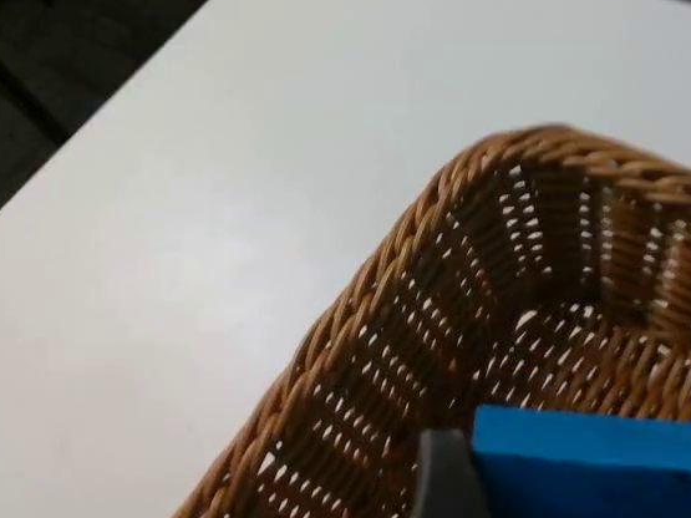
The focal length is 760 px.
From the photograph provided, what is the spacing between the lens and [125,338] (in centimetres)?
46.8

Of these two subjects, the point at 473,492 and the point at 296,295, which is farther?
the point at 296,295

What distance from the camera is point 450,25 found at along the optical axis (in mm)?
539

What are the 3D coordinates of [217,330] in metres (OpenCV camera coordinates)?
(-0.077, 0.043, 0.451)

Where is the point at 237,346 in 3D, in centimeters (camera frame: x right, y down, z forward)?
(-6.3, 5.1, 44.1)

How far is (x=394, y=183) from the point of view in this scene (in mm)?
475

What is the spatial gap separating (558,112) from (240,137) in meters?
0.21

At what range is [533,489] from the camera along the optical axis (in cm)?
10.6

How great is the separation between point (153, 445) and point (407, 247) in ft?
0.71

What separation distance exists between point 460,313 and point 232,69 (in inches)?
12.90

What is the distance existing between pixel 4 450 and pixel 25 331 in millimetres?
80

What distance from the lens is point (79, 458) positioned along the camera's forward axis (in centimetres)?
43.0

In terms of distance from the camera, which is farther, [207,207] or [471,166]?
[207,207]

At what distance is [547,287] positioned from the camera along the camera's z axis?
0.36m

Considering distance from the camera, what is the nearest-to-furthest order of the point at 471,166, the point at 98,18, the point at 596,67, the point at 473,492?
1. the point at 473,492
2. the point at 471,166
3. the point at 596,67
4. the point at 98,18

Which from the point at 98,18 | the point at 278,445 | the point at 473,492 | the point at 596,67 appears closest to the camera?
the point at 473,492

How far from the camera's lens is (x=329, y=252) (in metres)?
0.46

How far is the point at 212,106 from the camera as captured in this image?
1.845 ft

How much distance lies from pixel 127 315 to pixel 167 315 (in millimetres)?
28

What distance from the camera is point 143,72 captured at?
0.61m

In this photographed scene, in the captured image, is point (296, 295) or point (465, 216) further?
point (296, 295)

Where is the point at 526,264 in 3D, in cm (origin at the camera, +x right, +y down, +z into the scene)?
(8.2, 0.3, 34.8)

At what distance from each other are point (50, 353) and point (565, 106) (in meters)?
0.35
